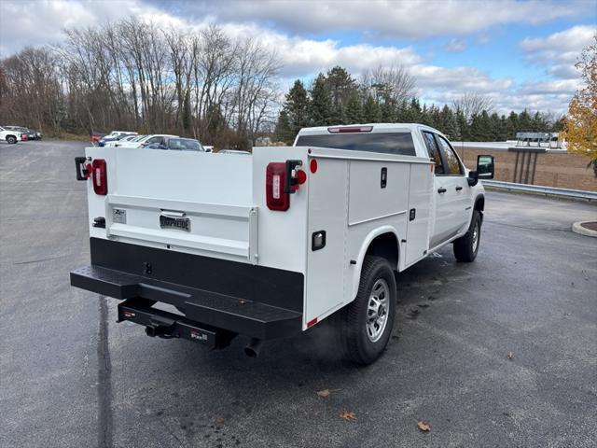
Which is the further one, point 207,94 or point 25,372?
point 207,94

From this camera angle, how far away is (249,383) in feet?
11.3

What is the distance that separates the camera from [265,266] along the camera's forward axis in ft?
9.22

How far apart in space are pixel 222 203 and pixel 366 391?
5.87 ft

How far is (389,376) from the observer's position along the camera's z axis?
140 inches

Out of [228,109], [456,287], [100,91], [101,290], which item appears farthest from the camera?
[100,91]

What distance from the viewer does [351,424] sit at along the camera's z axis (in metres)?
2.93

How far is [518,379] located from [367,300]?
1.42 metres

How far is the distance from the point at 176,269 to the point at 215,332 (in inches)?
24.0

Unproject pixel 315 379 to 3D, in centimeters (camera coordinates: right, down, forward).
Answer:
(14, 125, 351)

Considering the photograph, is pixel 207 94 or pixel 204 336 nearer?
pixel 204 336

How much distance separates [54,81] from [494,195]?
7001 cm

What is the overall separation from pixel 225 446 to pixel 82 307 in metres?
2.97

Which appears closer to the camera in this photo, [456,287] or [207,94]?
[456,287]

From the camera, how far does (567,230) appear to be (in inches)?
438

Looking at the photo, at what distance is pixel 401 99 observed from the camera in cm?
6488

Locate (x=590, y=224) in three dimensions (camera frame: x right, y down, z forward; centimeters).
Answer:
(757, 1, 1131)

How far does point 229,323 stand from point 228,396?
2.84ft

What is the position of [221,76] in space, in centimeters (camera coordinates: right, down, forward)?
(-939, -1805, 5319)

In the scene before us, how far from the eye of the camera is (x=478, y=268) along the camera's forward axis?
23.0ft

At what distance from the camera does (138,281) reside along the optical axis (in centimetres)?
337

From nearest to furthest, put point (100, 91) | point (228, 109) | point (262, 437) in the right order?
point (262, 437), point (228, 109), point (100, 91)

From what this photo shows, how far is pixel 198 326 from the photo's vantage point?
9.93ft
